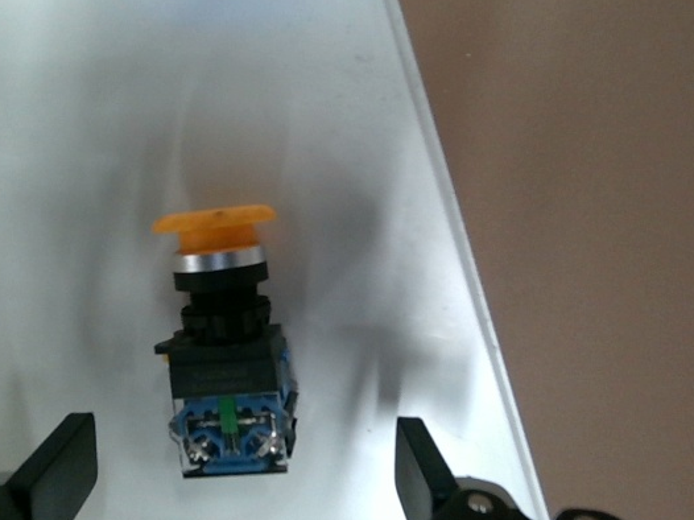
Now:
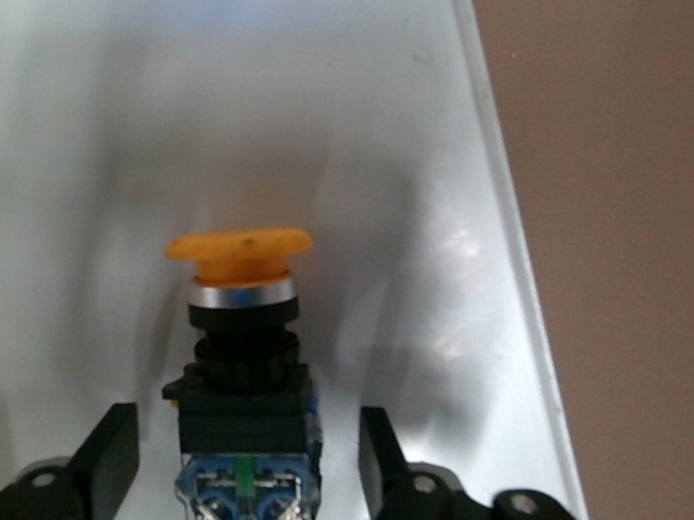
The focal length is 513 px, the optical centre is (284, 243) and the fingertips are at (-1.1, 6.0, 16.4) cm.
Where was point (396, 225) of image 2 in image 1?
[350, 202]
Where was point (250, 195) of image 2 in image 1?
[222, 180]
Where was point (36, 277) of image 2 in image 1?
[45, 265]
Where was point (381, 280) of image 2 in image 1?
[341, 252]
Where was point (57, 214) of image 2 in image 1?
[62, 208]
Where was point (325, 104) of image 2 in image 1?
[283, 100]
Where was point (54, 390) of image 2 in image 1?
[64, 365]
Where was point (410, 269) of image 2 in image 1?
[365, 239]
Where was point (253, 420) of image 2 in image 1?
[232, 366]
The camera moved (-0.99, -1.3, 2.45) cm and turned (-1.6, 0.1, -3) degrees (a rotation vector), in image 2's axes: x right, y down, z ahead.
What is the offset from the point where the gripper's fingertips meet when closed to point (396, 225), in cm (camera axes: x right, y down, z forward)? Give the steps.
Match in image 1: (350, 202)
Lens distortion: small
Corrected for the turn = (350, 202) rotated by (1.6, -0.1, 3) degrees = (352, 191)
Parallax in x = 352 - 396 = -44 px
Pixels from centre = 352 - 284 = 68 px
Depth = (focal length · move right - pixels from centre · move ahead) / parallax = (513 · (-0.99) - 68 · 2.45) / (-44) = (-507.87 - 166.6) / (-44) = -674.47 / (-44) = 15.3 cm
Right of the camera = (x - centre x) · depth / focal length = (396 - 284) · 15.3 / 513 = 3.3 cm
Down from the camera = (y - centre y) · depth / focal length = (225 - 243) · 15.3 / 513 = -0.5 cm
From the fingertips = (right, down, depth) - fingertips = (3.3, -0.5, 15.3) - (-1.1, 6.0, 16.4) = (4.4, -6.5, -1.1) cm
Would closing now pinch that exact spot? no
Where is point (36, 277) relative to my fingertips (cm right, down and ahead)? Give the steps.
Match in image 1: (45, 265)
Lens distortion: small
Corrected for the turn = (45, 265) rotated by (1.6, -0.1, 3) degrees = (44, 238)
Parallax in y = 238 - 277 = -39 px
Pixels from centre = 238 - 243 = -5 px
Depth = (focal length · move down - pixels from centre · move ahead) / parallax = (513 · (-1.3) - (-5) · 2.45) / (-39) = (-666.9 - (-12.25)) / (-39) = -654.65 / (-39) = 16.8 cm
Right of the camera = (x - centre x) · depth / focal length = (36 - 284) · 16.8 / 513 = -8.1 cm
Down from the camera = (y - centre y) · depth / focal length = (277 - 243) · 16.8 / 513 = 1.1 cm
From the fingertips = (right, down, depth) - fingertips = (-8.1, 1.1, 16.8) - (-1.1, 6.0, 16.4) = (-7.0, -4.9, 0.4) cm
Would closing now pinch that exact spot? no
